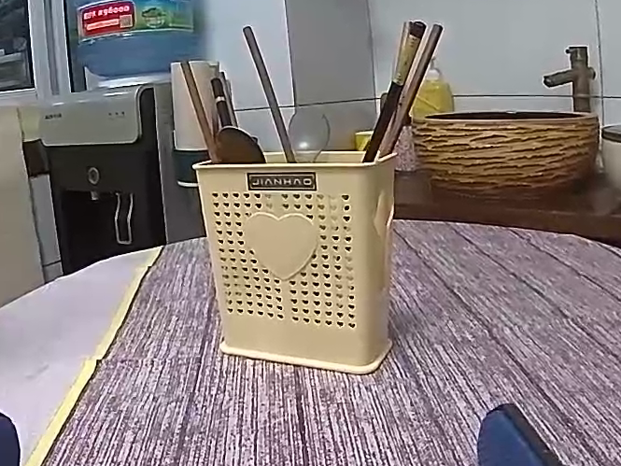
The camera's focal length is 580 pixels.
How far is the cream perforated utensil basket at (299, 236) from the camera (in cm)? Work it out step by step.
Actual span ≈ 13.5 cm
Edge pixels: (211, 262), (389, 262)
Span in pixels = 389 - 211 = 178 px
Distance = focal length · actual span / span in pixels = 580 · 13.5 / 178 = 44.0 cm
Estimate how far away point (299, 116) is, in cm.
116.2
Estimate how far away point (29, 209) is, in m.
1.209
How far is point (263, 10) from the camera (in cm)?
112.1
